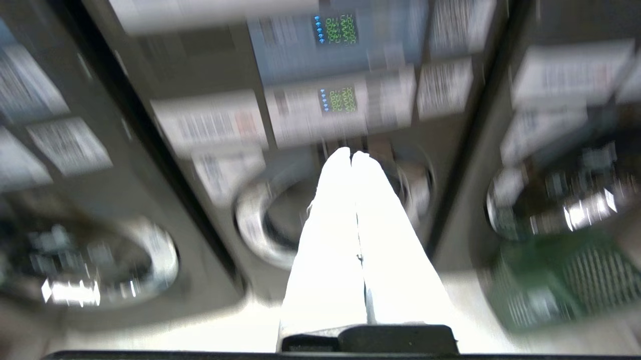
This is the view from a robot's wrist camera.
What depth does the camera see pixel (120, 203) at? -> Looks like 76.4 cm.
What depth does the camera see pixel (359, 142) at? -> Looks like 73.9 cm.
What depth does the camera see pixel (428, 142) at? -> Looks like 79.1 cm.
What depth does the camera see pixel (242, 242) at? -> Looks like 96.8 cm.
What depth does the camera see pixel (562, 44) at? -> Looks like 61.4 cm.
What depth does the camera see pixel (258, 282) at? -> Looks like 117.8 cm.
